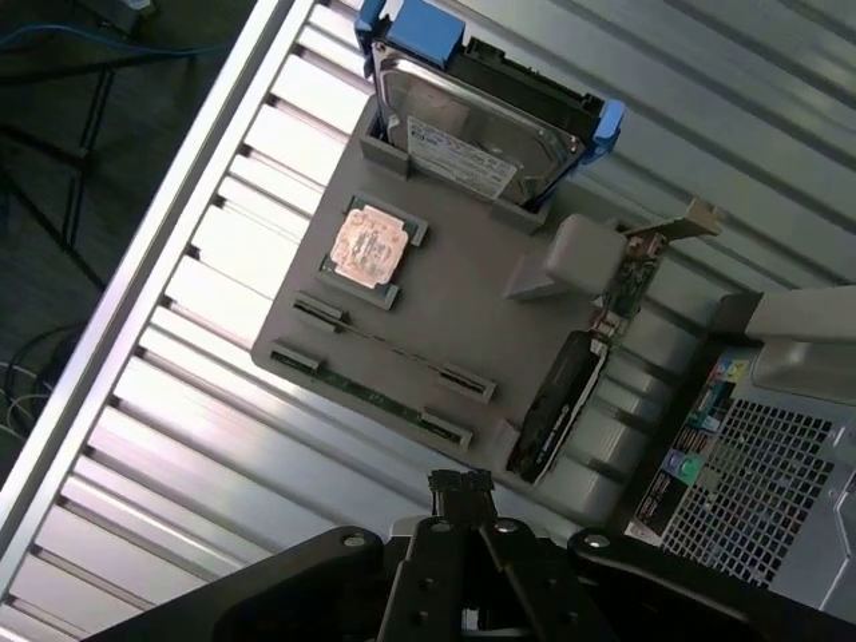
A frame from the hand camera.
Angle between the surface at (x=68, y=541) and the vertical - 90°
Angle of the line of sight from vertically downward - 1°
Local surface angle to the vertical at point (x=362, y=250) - 89°
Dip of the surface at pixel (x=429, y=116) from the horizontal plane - 89°
